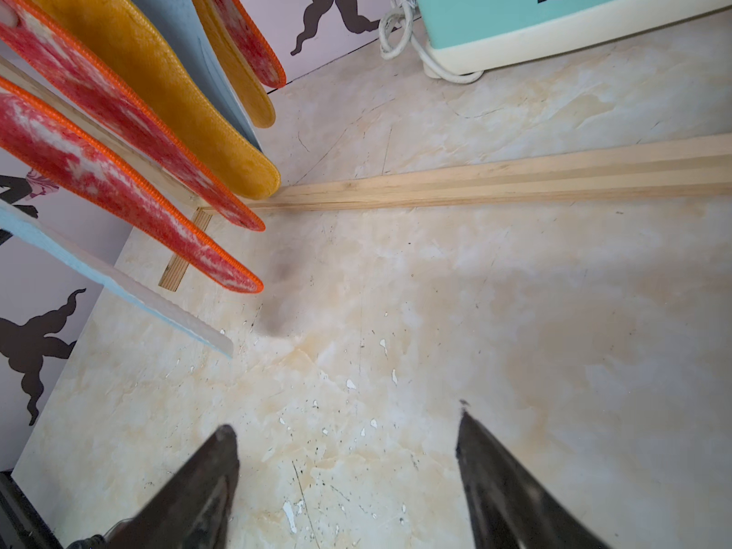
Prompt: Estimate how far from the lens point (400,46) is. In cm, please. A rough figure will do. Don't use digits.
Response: thirty centimetres

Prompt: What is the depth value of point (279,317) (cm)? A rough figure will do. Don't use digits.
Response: thirty-four centimetres

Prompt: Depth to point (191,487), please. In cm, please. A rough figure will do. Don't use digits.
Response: seven centimetres

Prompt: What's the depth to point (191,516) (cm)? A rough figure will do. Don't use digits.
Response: seven centimetres

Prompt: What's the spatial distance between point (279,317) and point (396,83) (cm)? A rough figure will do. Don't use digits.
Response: thirty-two centimetres

